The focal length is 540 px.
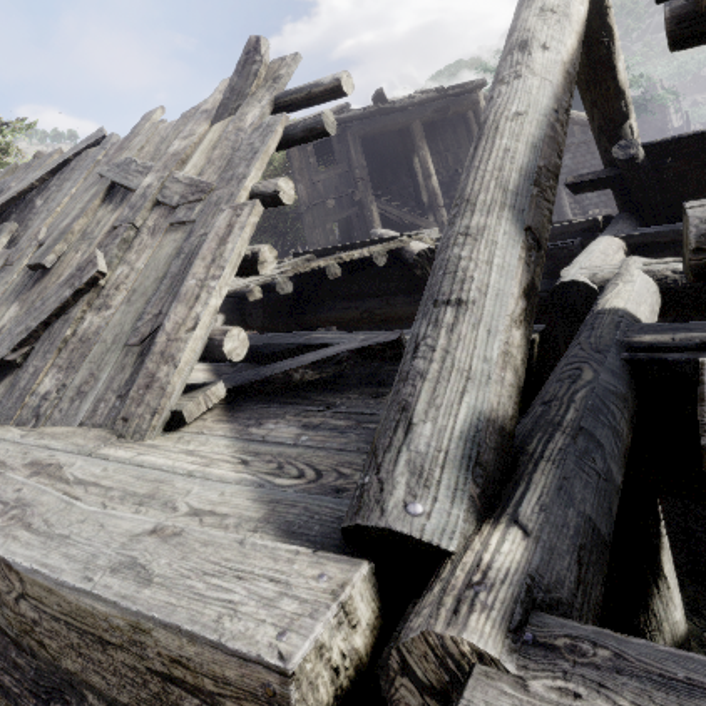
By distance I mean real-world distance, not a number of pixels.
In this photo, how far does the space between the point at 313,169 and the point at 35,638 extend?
17959 mm

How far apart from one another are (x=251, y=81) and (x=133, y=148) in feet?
6.28

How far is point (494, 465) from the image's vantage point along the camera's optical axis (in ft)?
5.83

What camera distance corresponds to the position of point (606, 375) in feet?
8.74

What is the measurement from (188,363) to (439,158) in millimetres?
19256

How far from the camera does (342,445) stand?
8.78 ft

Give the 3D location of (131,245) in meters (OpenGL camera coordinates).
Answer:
(-2.06, 1.00, -4.66)

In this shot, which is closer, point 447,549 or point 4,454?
point 447,549

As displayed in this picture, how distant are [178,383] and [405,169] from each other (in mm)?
18948

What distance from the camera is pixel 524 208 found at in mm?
2338

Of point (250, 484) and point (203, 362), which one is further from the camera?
point (203, 362)

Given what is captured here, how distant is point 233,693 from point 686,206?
70.0 inches

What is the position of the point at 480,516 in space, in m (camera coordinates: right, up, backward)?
(0.35, -0.45, -1.68)

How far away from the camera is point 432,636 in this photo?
1.32 meters

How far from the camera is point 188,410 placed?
10.6 ft

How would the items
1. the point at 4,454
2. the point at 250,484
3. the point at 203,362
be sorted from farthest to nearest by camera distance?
1. the point at 203,362
2. the point at 4,454
3. the point at 250,484

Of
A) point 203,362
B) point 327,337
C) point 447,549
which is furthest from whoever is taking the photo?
point 203,362

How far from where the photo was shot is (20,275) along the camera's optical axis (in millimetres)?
5590

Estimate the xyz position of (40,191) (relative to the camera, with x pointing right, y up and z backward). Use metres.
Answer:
(-4.56, 2.34, -7.06)

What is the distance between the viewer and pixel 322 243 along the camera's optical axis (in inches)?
742

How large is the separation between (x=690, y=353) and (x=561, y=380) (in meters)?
0.72

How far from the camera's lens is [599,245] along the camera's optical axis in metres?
6.14

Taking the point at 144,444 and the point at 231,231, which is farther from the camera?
the point at 231,231
